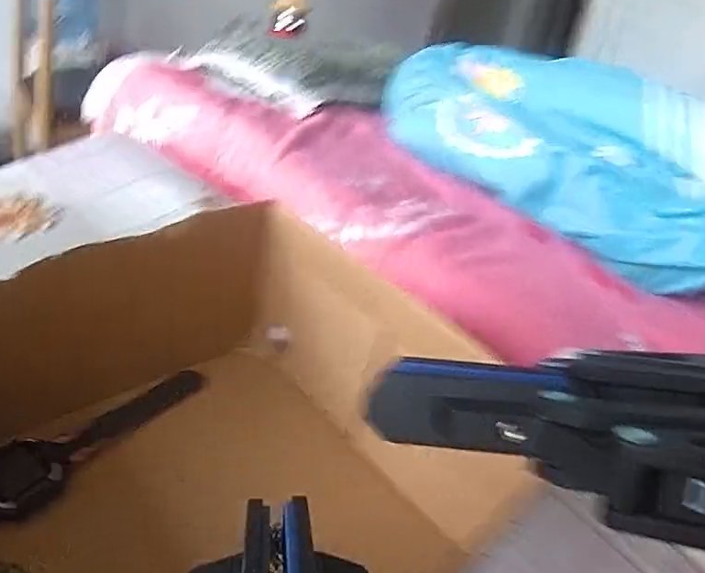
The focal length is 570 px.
Is the spot at (x=83, y=472) nearer to the camera than the spot at (x=390, y=112), or the other way round?

spot at (x=83, y=472)

I need the actual distance from the spot at (x=664, y=376) to the spot at (x=581, y=56), not the on-screen one. (in m)

2.835

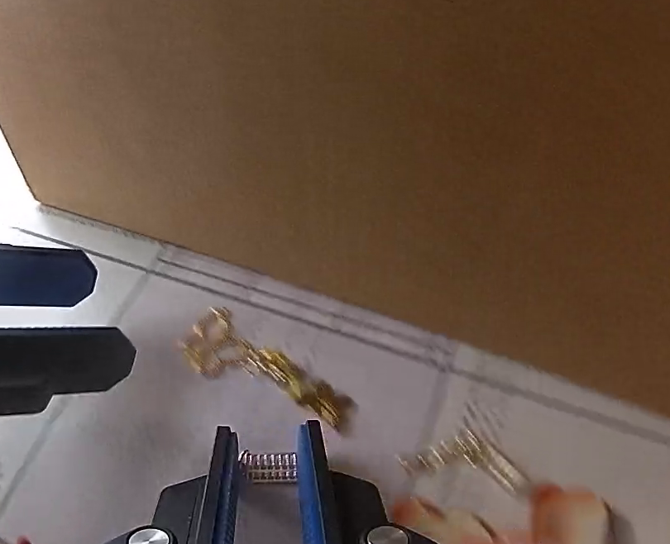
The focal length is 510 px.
Is the spot at (x=237, y=317) nearer to the camera than the spot at (x=93, y=508), or the other way round?

spot at (x=93, y=508)

I need the actual distance from the spot at (x=93, y=508) to the spot at (x=310, y=470), not the on-screen one. (in m)

0.049

